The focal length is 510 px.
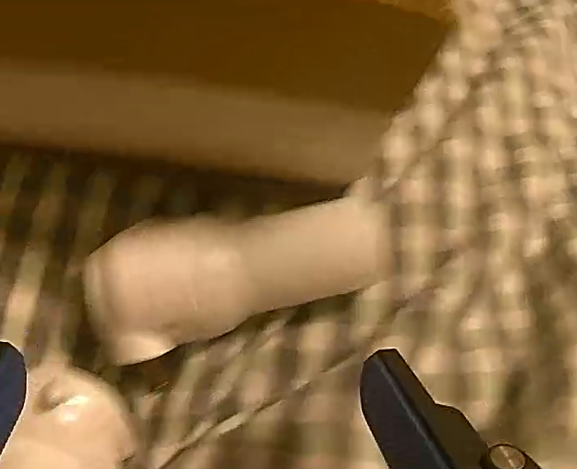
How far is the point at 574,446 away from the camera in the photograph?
0.383 ft

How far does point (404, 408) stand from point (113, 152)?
13.2 centimetres

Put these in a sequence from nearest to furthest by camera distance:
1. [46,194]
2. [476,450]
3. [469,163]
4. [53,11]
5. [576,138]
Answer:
[476,450]
[53,11]
[46,194]
[469,163]
[576,138]

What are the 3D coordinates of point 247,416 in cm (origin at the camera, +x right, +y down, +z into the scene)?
(-1.2, 6.1, 16.1)

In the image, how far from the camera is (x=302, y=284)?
0.555ft

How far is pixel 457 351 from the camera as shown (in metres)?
0.160

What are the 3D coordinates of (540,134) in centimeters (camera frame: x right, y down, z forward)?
(11.9, -4.4, 21.3)

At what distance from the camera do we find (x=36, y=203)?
18.3cm

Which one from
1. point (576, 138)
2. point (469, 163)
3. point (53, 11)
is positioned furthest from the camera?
point (576, 138)

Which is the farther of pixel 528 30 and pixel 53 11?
pixel 528 30

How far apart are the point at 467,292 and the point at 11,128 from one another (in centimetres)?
17.1

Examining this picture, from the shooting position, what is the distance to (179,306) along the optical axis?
158mm

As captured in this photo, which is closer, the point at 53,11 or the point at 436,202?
the point at 53,11

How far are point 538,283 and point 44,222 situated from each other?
194mm

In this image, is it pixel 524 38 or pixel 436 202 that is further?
pixel 524 38

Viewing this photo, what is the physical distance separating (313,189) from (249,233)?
0.125ft

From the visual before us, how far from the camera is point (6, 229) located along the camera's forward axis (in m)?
0.174

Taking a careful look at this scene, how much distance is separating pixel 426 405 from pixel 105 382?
0.394 feet

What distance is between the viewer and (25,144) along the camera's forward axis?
0.610ft

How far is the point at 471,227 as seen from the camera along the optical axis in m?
0.191

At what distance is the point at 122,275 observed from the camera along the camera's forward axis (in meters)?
0.155

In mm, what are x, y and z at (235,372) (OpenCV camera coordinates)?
(-18, 49, 174)

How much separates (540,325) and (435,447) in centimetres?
10.3
